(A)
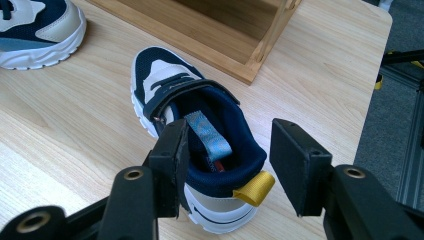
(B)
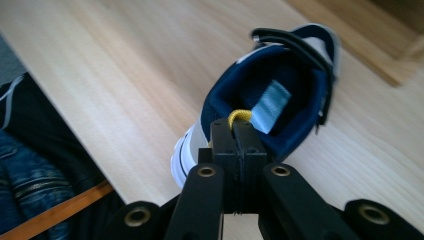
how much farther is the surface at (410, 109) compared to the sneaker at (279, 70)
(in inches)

about 4.1 inches

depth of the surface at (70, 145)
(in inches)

about 12.1 inches

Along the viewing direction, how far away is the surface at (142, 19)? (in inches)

about 11.0 inches

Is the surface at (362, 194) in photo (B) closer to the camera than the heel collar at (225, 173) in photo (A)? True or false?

false

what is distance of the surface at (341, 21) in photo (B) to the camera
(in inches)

about 10.5 inches

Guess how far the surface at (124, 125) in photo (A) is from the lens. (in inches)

about 10.3 inches

